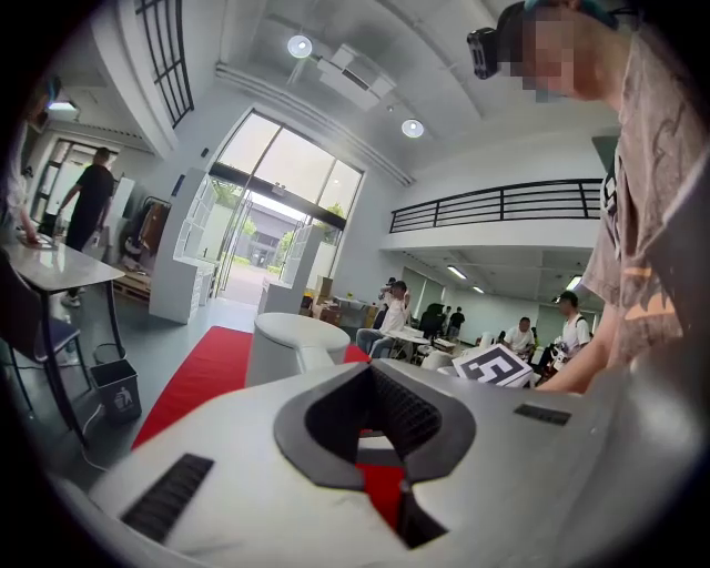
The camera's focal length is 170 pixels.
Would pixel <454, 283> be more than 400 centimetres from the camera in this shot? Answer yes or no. Yes
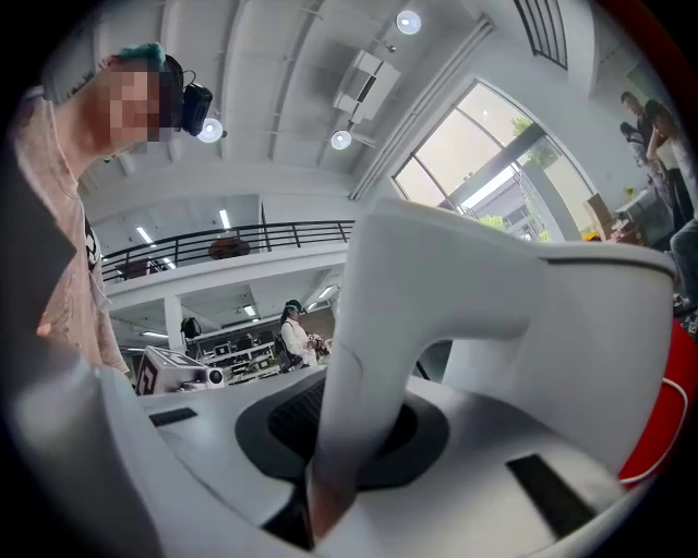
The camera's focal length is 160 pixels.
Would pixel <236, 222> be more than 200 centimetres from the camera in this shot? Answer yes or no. Yes
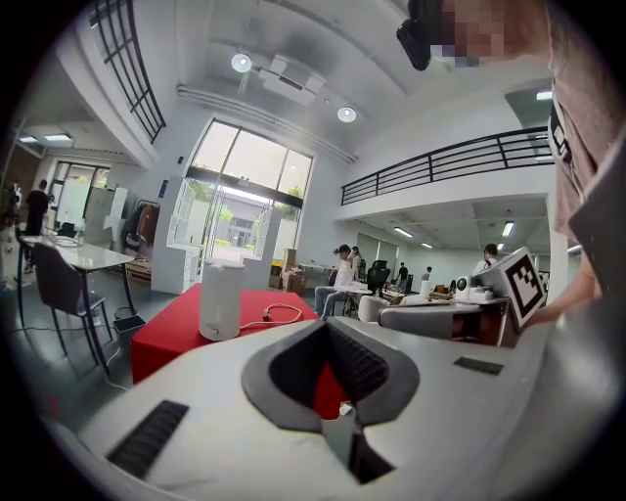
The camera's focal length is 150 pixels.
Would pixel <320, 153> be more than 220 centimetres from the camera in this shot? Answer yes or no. Yes
